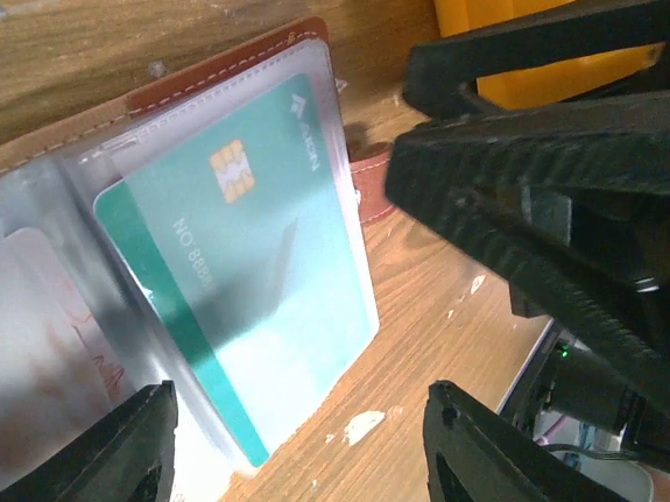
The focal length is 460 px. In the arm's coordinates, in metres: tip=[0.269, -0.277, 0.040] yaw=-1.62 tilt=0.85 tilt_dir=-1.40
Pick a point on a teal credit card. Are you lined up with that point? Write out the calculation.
Teal credit card: pixel (228, 230)
Where the gripper would land, going straight down: (245, 381)
Gap right in the picture ≈ -0.003 m
Gap up in the picture ≈ 0.038 m
Picture right, in the arm's axes = (cos(yaw), sin(yaw)) = (cos(-1.62), sin(-1.62)) = (-0.049, -0.999)
Picture up, in the arm's axes = (-sin(yaw), cos(yaw)) = (0.999, -0.049)
Move = gap right × picture right + gap up × picture up = -0.003 × (-0.049, -0.999) + 0.038 × (0.999, -0.049) = (0.038, 0.001) m
New position = tip + move = (0.269, -0.277) + (0.038, 0.001) = (0.307, -0.276) m
Distance to move = √(0.038² + 0.001²) = 0.038 m
Lined up (within 0.02 m)? 0.038 ≥ 0.02, so no
